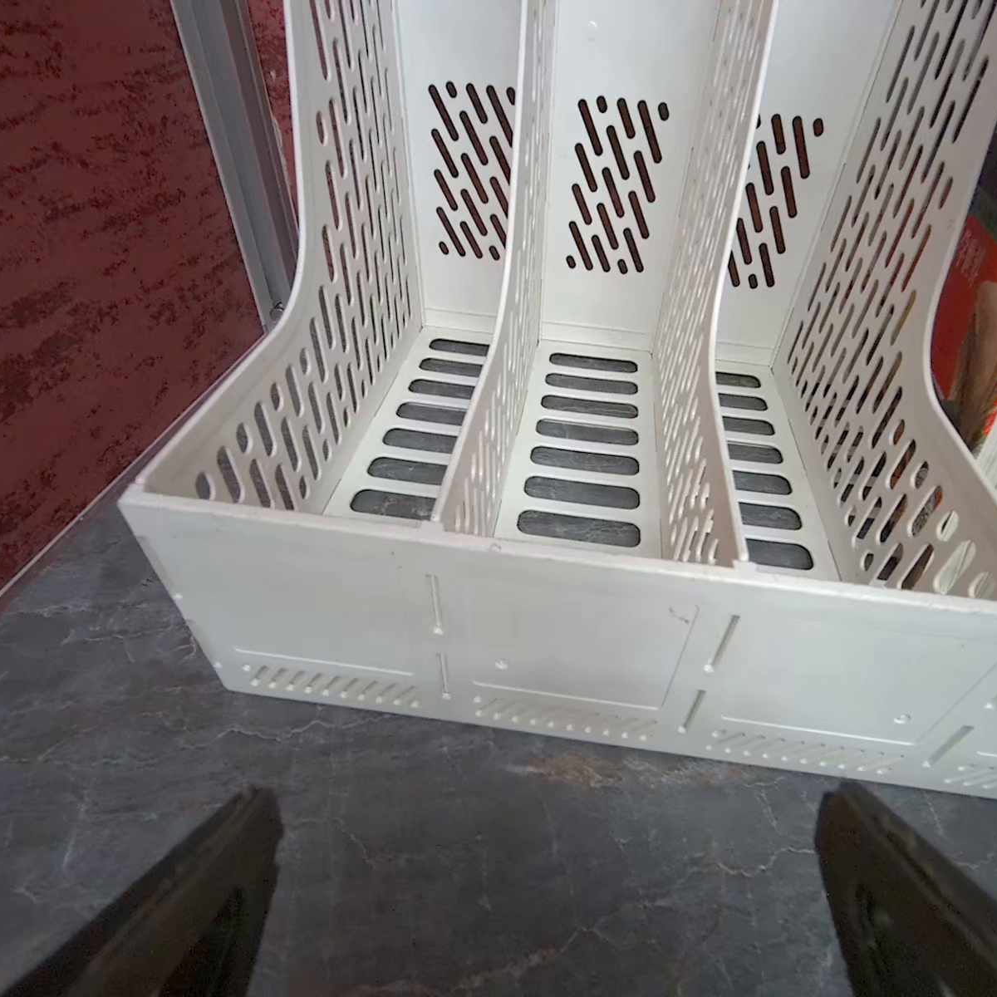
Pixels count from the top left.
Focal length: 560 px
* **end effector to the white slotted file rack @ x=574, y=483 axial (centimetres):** 19.5
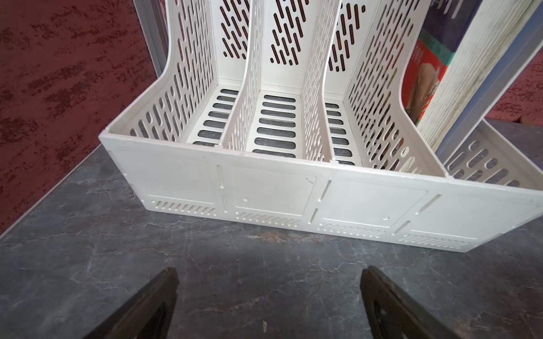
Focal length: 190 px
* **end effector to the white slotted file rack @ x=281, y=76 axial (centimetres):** 30.9
